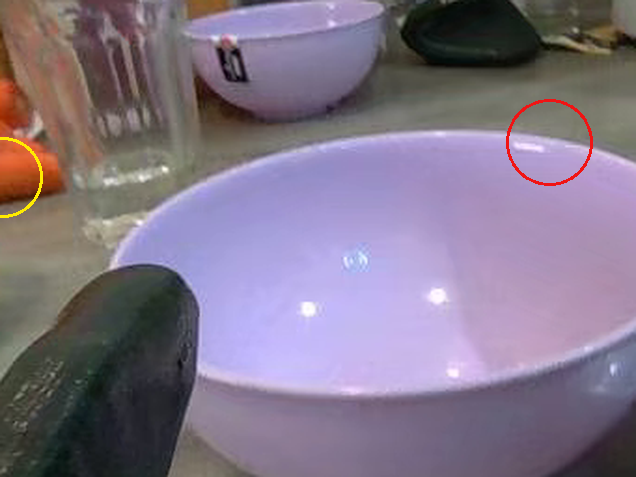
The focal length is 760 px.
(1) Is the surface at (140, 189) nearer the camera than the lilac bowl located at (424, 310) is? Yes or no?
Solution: No.
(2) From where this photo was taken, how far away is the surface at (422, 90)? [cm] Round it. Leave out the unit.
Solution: 55
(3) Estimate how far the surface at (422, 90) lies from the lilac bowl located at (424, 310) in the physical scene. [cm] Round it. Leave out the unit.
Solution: 35
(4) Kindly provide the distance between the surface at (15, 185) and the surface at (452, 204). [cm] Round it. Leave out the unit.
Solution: 27
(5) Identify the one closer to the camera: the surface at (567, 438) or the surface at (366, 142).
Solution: surface at (567, 438)
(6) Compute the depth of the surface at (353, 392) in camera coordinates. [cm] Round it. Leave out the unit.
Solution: 13
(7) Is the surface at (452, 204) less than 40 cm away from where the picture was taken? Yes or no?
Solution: Yes.
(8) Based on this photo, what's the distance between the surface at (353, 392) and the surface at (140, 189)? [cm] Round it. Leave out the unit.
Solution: 24
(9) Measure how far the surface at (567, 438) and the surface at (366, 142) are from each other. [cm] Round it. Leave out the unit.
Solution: 13
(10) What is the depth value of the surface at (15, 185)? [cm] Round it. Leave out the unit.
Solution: 42
